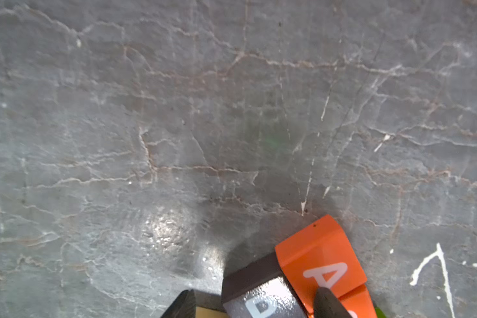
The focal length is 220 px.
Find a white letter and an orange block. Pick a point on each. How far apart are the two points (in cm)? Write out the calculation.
White letter: at (260, 316), depth ≈ 9.8 cm
Orange block: at (357, 300), depth ≈ 9.9 cm
Gap in the image plane ≈ 4.5 cm
Depth gap = 9.9 - 9.8 = 0.1 cm
Distance = √(gap in the image plane² + depth gap²) = √(4.5² + 0.1²) = 4.5 cm
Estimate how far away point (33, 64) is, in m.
0.079
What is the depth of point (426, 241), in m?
0.111
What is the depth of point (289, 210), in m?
0.101
